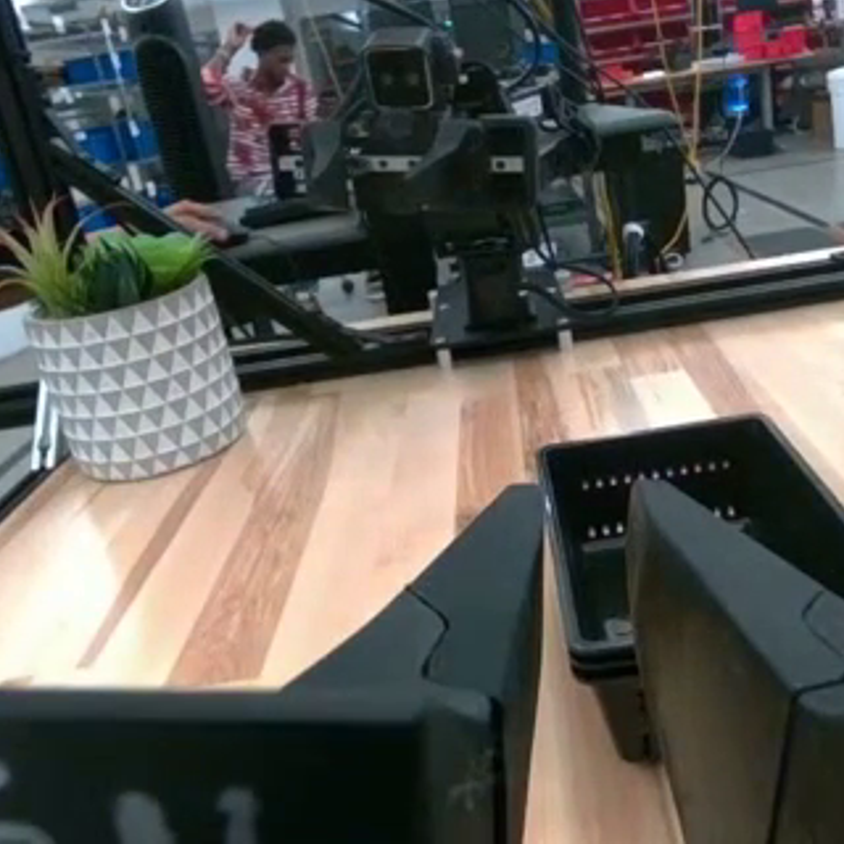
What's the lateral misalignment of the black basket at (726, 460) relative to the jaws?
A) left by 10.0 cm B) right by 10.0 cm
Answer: B
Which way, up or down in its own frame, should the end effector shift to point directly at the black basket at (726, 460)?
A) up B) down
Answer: B
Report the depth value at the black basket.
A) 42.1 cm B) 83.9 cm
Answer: A
